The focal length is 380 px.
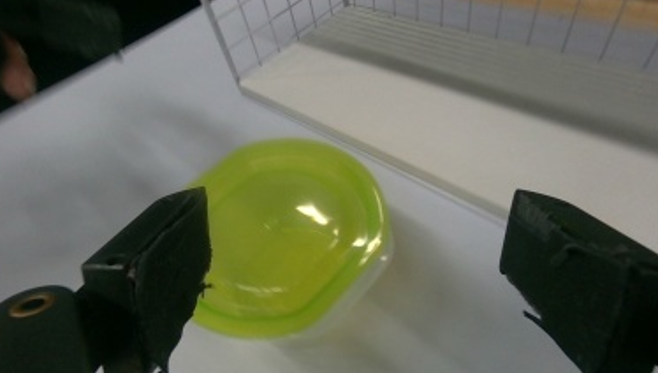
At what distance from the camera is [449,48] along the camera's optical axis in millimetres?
321

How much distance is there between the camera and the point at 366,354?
0.187m

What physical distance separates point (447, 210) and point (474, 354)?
86 mm

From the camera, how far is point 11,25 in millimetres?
181

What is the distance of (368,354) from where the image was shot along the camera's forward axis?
0.612 ft

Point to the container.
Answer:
(289, 234)

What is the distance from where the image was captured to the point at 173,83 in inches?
15.32

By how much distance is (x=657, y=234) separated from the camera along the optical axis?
7.43 inches

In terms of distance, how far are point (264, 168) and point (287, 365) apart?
10.1cm

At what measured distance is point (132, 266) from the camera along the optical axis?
0.202 ft

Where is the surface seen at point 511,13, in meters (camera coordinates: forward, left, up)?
(0.339, -0.159, 0.151)

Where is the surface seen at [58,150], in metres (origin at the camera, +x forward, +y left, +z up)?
(0.344, 0.249, 0.033)

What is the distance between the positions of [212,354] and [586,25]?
1.207 feet

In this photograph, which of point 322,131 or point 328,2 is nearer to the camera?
point 322,131

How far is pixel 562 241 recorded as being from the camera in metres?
0.074

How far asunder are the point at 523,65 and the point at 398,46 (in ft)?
0.333

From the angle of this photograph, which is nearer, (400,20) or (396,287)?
(396,287)

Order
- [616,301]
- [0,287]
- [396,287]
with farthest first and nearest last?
1. [0,287]
2. [396,287]
3. [616,301]
